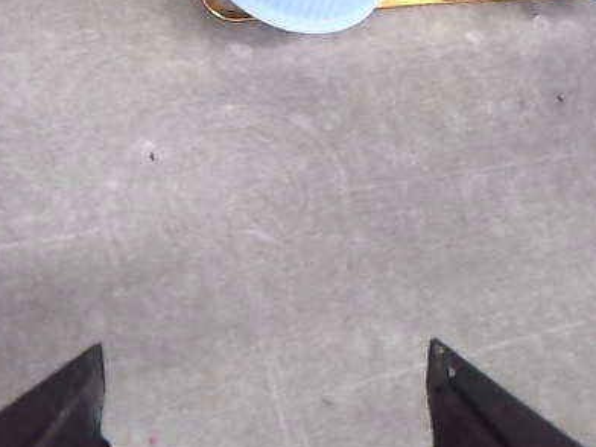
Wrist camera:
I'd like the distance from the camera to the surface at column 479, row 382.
11.2 cm
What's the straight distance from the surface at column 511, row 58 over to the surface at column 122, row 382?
25.5 cm
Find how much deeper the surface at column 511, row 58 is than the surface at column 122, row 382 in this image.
11.1 cm
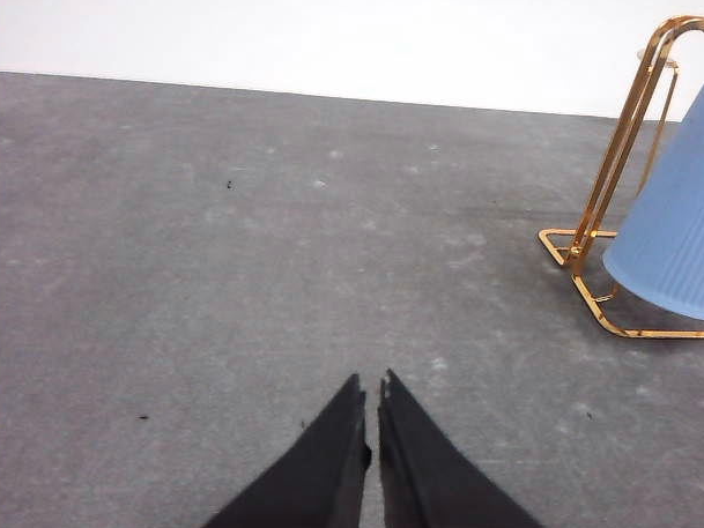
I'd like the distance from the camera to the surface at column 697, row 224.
26.3 cm
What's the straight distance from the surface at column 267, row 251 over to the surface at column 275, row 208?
6.4 cm
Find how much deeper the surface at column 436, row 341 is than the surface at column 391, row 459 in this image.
21.6 cm
